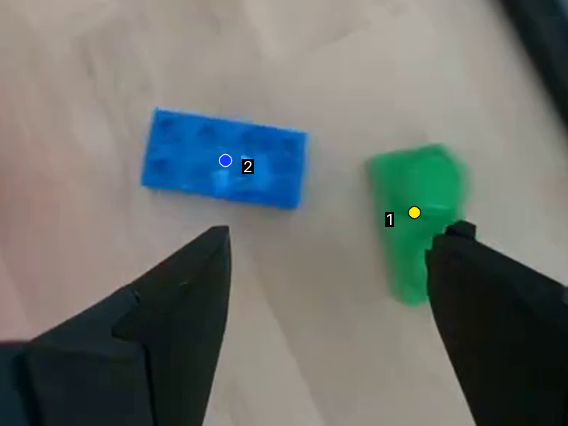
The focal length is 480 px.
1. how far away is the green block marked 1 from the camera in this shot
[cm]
18.4
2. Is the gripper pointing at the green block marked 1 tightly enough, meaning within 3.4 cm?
No
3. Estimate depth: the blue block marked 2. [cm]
18.9
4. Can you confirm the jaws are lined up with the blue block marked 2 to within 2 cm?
No
